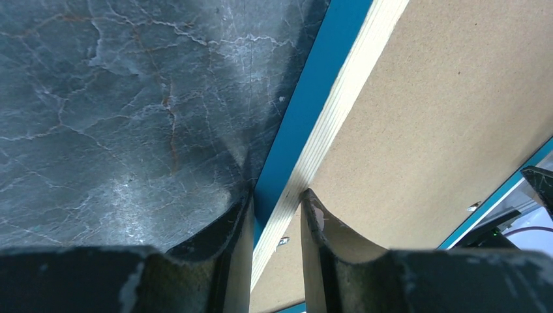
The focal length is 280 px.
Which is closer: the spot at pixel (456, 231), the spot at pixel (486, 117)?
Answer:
spot at pixel (486, 117)
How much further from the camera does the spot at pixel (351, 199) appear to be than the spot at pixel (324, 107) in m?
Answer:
0.082
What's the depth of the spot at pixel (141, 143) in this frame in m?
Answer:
0.103
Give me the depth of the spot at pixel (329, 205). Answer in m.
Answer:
0.186
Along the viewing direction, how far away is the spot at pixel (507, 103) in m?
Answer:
0.196
